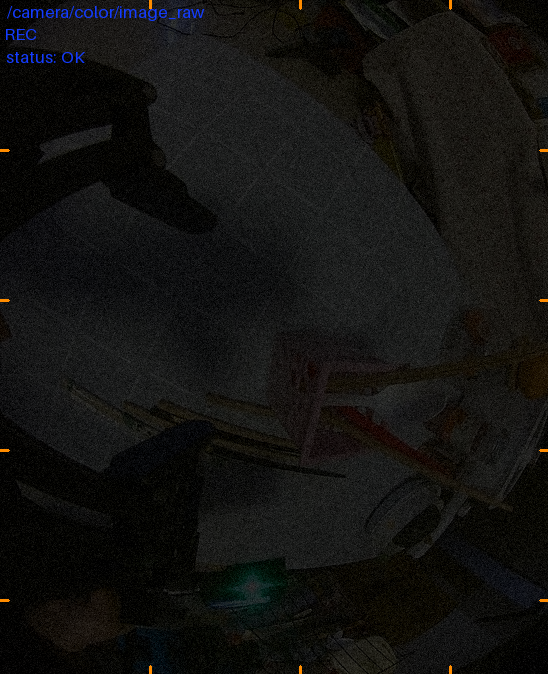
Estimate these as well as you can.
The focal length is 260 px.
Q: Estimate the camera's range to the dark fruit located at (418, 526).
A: 28.9 cm from the camera.
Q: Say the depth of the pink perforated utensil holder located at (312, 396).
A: It's about 15.7 cm away.
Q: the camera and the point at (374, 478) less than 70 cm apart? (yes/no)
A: yes
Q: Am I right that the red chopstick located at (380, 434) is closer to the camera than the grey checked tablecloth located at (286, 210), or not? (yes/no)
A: yes
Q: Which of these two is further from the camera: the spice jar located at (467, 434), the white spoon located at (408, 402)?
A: The spice jar lies farther out.
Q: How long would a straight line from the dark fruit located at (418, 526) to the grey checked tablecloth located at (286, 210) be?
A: Somewhere around 50.1 cm.
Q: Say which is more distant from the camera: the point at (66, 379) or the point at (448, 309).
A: Looks like the point at (448, 309).
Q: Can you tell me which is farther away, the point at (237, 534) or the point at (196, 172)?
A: Looks like the point at (237, 534).
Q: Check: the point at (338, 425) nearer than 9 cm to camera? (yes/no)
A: no
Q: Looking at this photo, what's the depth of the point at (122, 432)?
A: Approximately 19.9 cm.
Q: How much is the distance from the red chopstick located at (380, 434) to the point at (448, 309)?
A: Somewhere around 25.8 cm.
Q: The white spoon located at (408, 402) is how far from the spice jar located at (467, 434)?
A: Close to 23.9 cm.
